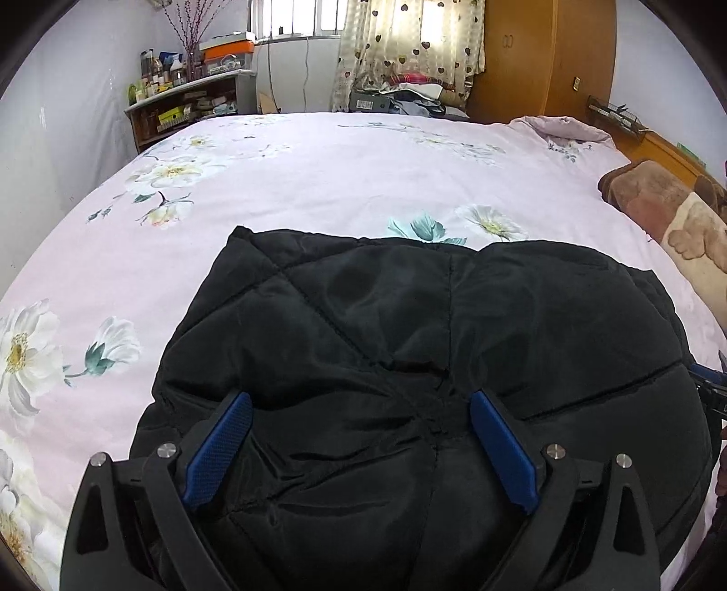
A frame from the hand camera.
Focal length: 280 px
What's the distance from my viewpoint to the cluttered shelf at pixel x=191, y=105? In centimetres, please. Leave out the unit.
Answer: 104
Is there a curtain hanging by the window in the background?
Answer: Yes, there is.
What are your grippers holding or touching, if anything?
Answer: Black padded fabric
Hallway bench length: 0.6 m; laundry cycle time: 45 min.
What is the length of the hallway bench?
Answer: The hallway bench is 0.6 m long.
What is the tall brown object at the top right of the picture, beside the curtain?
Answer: It is a wooden wardrobe with closed doors.
